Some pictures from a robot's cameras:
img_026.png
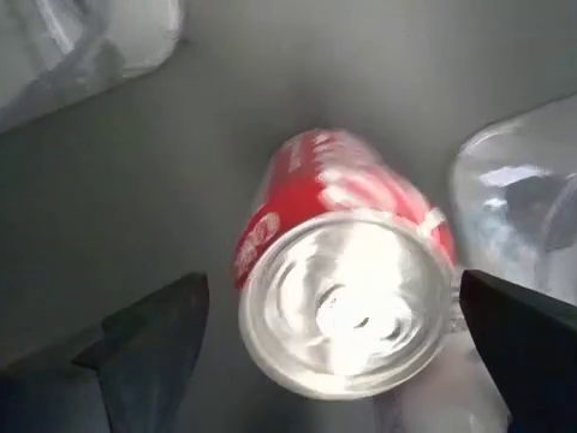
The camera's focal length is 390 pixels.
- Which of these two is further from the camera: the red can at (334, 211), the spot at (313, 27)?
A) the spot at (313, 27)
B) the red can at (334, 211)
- A
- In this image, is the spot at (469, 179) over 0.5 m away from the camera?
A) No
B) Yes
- A
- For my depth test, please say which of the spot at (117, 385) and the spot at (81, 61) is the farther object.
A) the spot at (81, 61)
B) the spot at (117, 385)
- A
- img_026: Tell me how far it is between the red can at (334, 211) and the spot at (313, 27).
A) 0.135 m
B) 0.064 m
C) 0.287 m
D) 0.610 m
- A
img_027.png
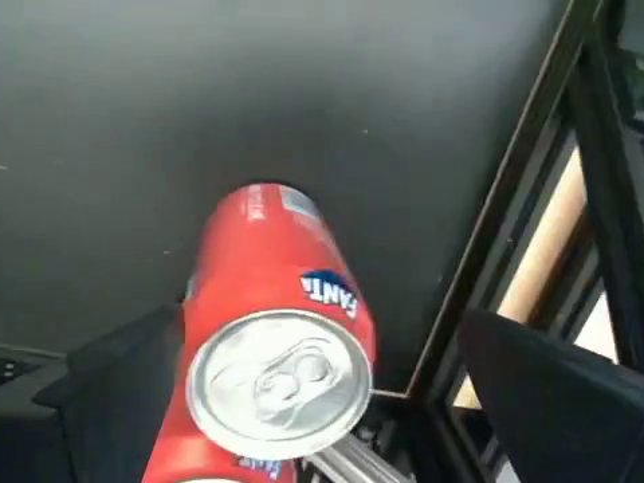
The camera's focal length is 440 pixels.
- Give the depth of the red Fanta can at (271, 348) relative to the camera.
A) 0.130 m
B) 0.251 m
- A
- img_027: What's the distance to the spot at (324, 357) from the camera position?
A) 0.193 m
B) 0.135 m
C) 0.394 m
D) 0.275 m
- B
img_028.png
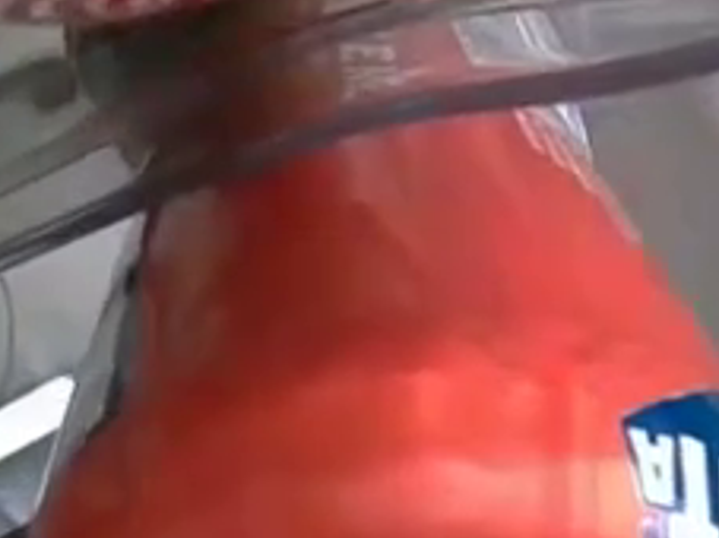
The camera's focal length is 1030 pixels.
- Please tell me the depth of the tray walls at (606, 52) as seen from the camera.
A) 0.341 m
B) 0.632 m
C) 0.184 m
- C
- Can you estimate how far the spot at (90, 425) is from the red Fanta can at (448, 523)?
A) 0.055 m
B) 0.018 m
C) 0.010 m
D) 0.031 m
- D
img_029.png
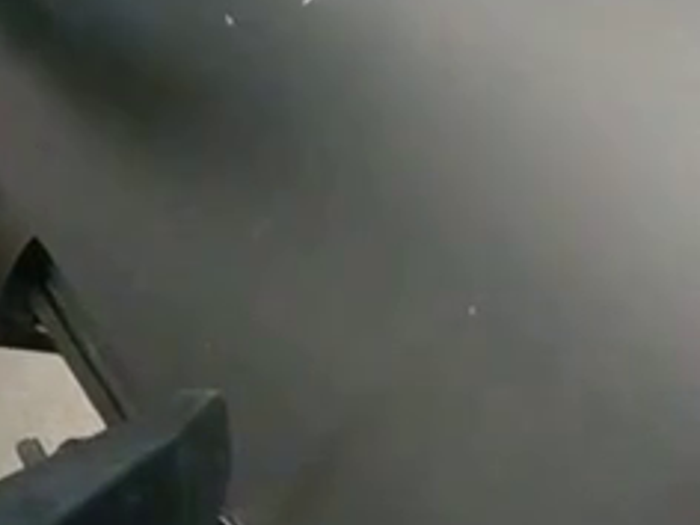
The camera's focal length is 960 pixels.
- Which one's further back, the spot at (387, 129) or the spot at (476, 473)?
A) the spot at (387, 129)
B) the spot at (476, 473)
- A
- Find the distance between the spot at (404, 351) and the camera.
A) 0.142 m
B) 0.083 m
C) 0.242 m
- C
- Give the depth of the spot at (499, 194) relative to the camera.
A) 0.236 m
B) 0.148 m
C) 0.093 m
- A
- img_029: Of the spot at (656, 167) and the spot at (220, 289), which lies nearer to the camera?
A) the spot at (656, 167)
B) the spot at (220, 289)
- A
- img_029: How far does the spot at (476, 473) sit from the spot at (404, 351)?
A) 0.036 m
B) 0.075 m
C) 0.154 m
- A
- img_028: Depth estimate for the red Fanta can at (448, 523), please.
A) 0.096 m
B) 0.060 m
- B
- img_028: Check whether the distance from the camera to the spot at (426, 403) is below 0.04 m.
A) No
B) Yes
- A
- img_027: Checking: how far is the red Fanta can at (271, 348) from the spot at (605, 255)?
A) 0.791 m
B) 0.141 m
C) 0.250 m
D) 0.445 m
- B
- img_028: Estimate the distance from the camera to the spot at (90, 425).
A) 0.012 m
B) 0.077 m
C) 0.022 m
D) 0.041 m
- B
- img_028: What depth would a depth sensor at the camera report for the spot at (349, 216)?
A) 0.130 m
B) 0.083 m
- B
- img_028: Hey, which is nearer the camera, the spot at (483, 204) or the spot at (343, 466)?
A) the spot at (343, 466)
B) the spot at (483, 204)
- A
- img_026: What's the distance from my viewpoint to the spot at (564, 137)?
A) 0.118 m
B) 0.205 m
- B
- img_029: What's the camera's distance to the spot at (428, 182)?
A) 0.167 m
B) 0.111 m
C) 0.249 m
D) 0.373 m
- C
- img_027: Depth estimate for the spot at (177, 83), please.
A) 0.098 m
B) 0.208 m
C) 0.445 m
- B
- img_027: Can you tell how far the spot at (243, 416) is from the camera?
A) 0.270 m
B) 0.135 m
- B
